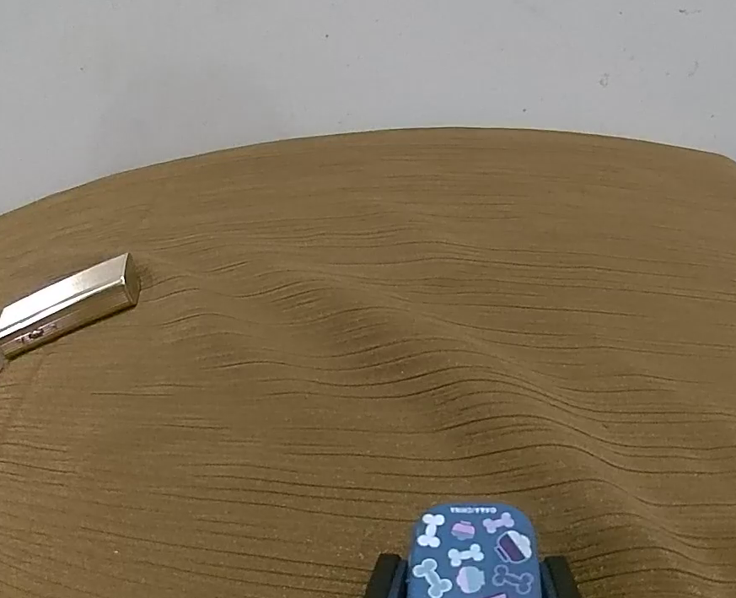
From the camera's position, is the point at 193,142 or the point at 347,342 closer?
the point at 347,342

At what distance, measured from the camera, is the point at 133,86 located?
396 mm

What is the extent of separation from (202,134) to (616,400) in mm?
395

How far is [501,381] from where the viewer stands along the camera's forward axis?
0.160 meters

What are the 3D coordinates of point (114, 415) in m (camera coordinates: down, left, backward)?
(0.038, 0.098, -0.176)

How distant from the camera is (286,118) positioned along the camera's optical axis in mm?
409

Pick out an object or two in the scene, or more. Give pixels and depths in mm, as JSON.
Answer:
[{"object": "silver bar", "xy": [67, 304], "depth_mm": 222}, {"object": "blue tin", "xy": [475, 593], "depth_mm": 88}]

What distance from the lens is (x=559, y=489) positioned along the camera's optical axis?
12.4cm

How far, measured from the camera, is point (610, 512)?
11.6 centimetres

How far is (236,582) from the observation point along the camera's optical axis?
0.117 m

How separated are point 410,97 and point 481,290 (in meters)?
0.245

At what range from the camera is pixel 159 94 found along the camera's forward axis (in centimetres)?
40.0

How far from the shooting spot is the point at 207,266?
0.252 meters

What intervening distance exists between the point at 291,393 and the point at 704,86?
404mm

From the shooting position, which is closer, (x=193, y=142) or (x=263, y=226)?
(x=263, y=226)

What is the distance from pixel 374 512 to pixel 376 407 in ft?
0.124

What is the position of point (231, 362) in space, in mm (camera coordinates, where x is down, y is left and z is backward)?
(22, 51, -188)

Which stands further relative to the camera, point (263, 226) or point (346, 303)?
point (263, 226)
